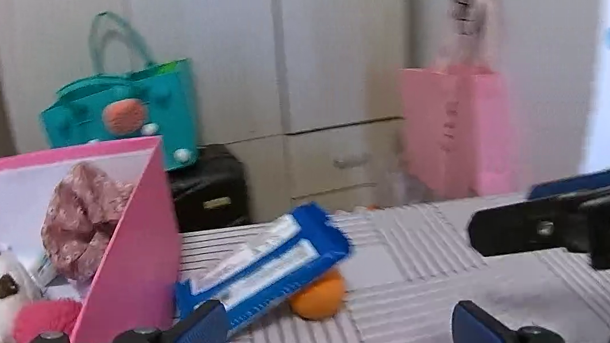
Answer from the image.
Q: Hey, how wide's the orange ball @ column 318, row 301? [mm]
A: Probably around 39 millimeters.
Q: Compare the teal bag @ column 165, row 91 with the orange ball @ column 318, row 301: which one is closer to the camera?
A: That would be the orange ball.
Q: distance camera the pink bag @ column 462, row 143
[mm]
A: The pink bag @ column 462, row 143 sits about 803 millimeters away.
